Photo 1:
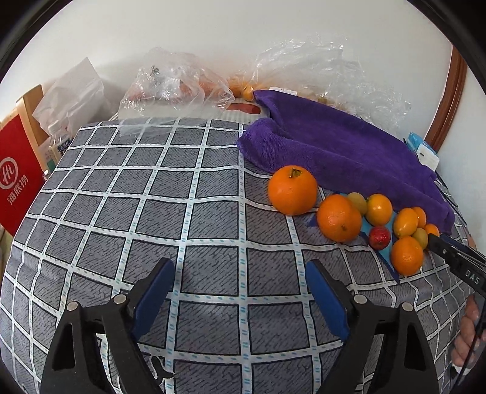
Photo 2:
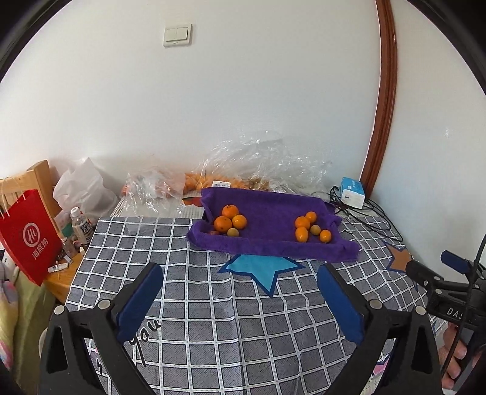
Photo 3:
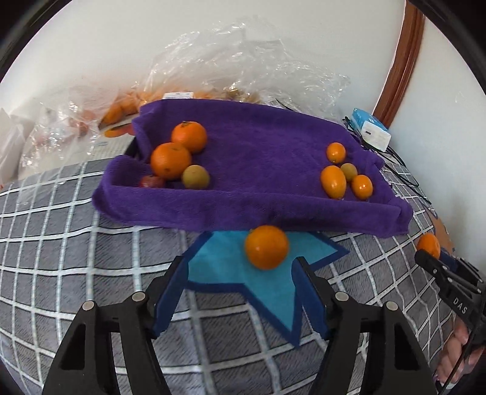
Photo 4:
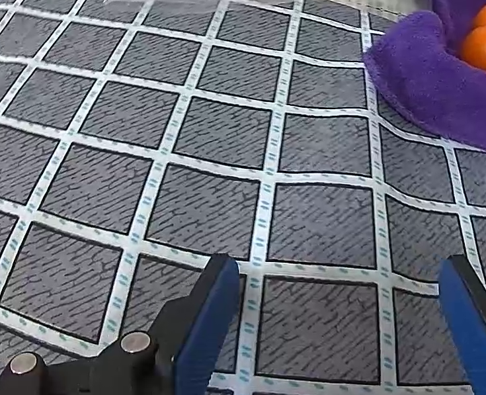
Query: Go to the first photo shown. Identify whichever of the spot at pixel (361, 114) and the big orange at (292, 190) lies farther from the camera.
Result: the spot at pixel (361, 114)
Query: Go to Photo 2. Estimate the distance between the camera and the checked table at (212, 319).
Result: approx. 25.5 centimetres
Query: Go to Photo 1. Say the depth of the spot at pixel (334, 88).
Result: approx. 33.0 centimetres
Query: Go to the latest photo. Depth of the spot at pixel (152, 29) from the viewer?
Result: approx. 20.0 centimetres
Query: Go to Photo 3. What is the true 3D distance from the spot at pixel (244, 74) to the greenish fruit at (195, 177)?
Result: approx. 28.6 centimetres
